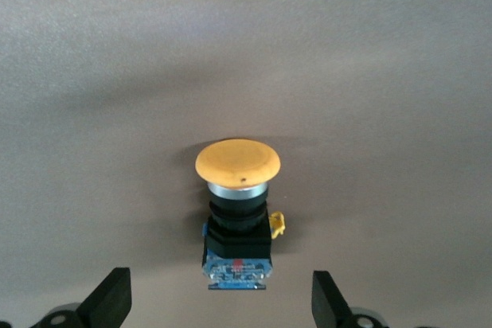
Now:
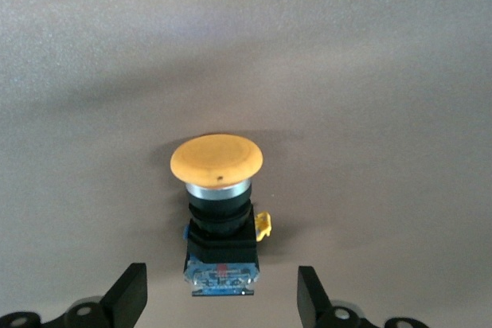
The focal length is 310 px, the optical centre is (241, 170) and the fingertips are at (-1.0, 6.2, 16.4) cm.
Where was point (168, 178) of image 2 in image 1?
[190, 178]
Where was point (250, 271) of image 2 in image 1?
[264, 266]
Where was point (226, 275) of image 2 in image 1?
[241, 269]
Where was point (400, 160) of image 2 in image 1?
[405, 167]
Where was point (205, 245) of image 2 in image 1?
[224, 241]
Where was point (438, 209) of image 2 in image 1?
[439, 214]
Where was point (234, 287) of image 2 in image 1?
[248, 282]
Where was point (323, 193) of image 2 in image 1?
[332, 196]
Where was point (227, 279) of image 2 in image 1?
[242, 274]
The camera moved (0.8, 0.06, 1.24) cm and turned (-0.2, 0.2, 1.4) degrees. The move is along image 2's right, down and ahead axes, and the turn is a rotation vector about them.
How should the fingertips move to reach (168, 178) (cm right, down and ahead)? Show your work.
Match in image 1: (190, 178)
Lens distortion: small
With the camera's turn undone = (190, 178) rotated by (0.2, -0.2, -1.4) degrees = (189, 178)
Parallax in x = 189 − 168 = 21 px
Pixels from centre = 189 − 241 = -52 px
Depth = (focal length × move right − pixels from centre × move ahead) ÷ parallax = (310 × 0.8 − (-52) × 1.24) ÷ 21 = (248 − (-64.48)) ÷ 21 = 312.48 ÷ 21 = 14.9 cm
Right of the camera = (x − centre x) × depth ÷ focal length = (168 − 241) × 14.9 ÷ 310 = -3.5 cm
Down from the camera = (y − centre y) × depth ÷ focal length = (178 − 170) × 14.9 ÷ 310 = 0.4 cm
From the fingertips = (right, down, depth) − fingertips = (-3.5, 0.4, 14.9) − (-1.0, 6.2, 16.4) = (-2.5, -5.8, -1.5) cm
Would the fingertips close on that exact spot? no
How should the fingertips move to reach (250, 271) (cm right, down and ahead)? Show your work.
Match in image 1: (264, 266)
Lens distortion: small
With the camera's turn undone = (264, 266) rotated by (0.2, -0.2, -1.4) degrees = (265, 264)
Parallax in x = 265 − 250 = 15 px
Pixels from centre = 265 − 241 = 24 px
Depth = (focal length × move right − pixels from centre × move ahead) ÷ parallax = (310 × 0.8 − 24 × 1.24) ÷ 15 = (248 − 29.76) ÷ 15 = 218.24 ÷ 15 = 14.5 cm
Right of the camera = (x − centre x) × depth ÷ focal length = (250 − 241) × 14.5 ÷ 310 = 0.4 cm
Down from the camera = (y − centre y) × depth ÷ focal length = (271 − 170) × 14.5 ÷ 310 = 4.7 cm
From the fingertips = (right, down, depth) − fingertips = (0.4, 4.7, 14.5) − (-1.0, 6.2, 16.4) = (1.4, -1.5, -1.9) cm
Would the fingertips close on that exact spot? maybe
